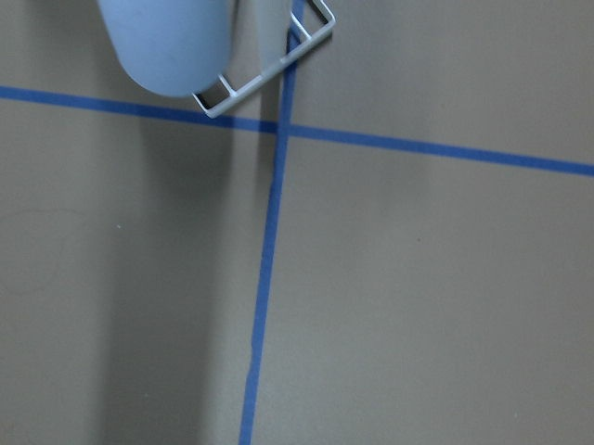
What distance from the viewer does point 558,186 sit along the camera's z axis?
37.3 centimetres

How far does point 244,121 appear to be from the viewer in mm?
361

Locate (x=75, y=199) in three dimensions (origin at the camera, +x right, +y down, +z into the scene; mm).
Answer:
(-183, -18, 354)

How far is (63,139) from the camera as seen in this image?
35.4 centimetres

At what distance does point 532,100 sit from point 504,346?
21.5 centimetres

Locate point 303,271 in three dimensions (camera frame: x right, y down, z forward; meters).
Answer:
(0.005, 0.043, 0.362)

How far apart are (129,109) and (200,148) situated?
0.221 ft

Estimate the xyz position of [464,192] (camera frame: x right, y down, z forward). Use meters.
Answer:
(0.144, -0.025, 0.369)

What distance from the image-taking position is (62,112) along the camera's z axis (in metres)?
0.354

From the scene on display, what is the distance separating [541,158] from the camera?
372 millimetres

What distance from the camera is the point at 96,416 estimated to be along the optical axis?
353 mm

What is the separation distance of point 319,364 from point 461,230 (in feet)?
0.549

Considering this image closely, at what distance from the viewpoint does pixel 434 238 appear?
368 millimetres

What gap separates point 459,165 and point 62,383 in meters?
0.380

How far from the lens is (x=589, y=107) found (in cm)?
37.4

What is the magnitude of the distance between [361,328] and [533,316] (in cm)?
15.1

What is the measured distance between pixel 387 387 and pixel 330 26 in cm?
30.8

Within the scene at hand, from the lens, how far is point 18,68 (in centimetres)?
35.3
